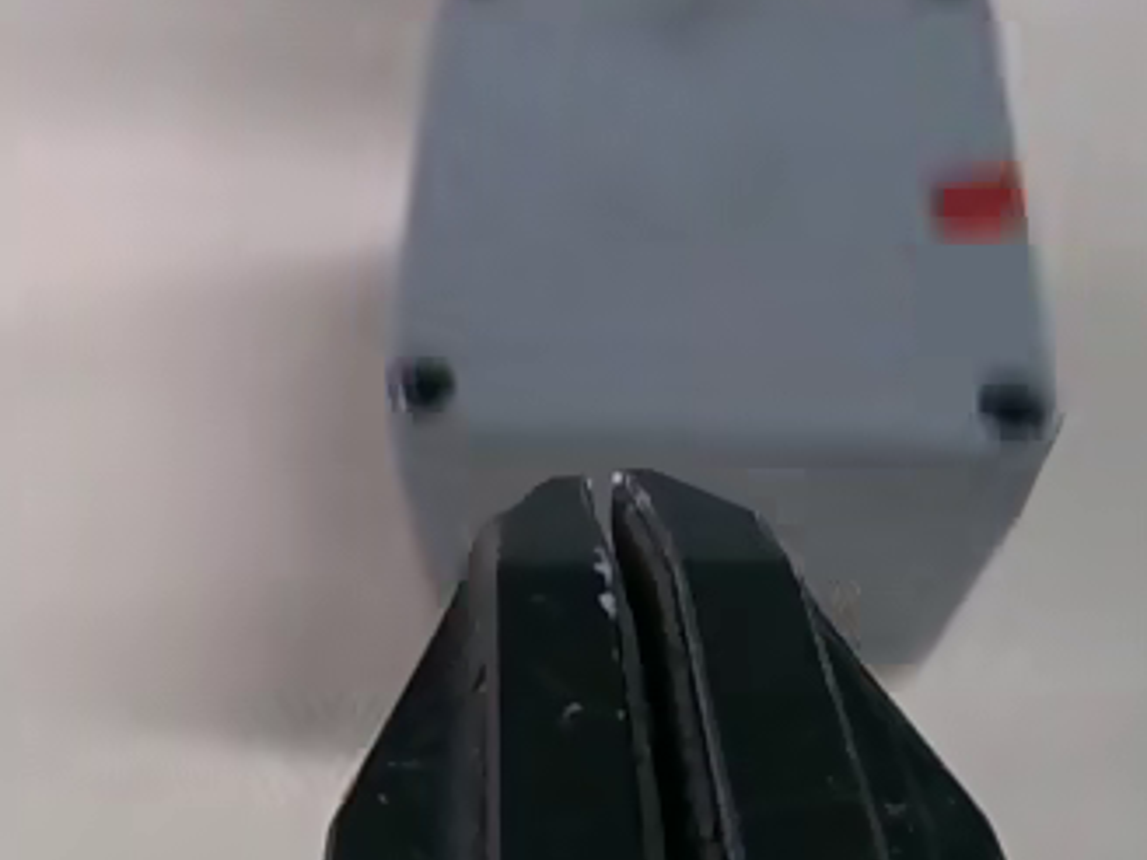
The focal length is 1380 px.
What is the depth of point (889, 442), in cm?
14.2
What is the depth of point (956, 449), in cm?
14.2
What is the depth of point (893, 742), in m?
0.067
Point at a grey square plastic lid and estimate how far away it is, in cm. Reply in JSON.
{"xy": [690, 159], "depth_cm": 16.3}
